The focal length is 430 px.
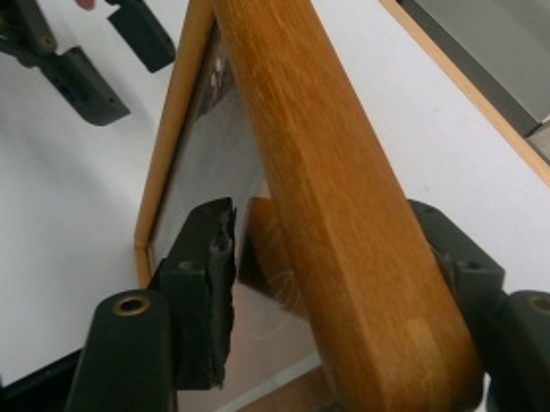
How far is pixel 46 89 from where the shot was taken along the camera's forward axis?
0.27 metres

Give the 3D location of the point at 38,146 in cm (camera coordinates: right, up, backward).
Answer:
(-13.9, 3.5, -25.2)

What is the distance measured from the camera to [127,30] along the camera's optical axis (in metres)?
0.25

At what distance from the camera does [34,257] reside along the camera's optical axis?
21.9 centimetres

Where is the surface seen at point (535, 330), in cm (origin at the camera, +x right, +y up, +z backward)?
(3.8, -1.8, -6.2)

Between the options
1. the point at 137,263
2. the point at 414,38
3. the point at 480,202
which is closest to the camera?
the point at 137,263

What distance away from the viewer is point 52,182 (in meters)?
0.24

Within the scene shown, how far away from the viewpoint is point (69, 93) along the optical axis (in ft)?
0.68

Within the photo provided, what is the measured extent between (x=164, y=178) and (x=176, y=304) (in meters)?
0.13

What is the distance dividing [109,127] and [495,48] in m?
1.76

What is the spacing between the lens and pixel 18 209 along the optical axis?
229 mm

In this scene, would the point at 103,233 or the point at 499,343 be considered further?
the point at 103,233

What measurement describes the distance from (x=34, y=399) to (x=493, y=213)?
355 mm

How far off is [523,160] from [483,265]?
39.6cm

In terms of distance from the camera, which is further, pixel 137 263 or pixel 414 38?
pixel 414 38

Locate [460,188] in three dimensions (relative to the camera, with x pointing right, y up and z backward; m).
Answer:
(0.151, 0.014, -0.349)

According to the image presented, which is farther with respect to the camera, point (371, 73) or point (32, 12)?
point (371, 73)

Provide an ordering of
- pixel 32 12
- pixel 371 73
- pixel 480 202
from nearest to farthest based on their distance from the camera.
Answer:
pixel 32 12, pixel 480 202, pixel 371 73

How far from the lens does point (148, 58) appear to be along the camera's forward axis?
261 mm

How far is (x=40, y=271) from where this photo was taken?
0.22m

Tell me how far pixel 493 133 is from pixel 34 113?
0.39 metres

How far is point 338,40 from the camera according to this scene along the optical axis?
1.326 feet
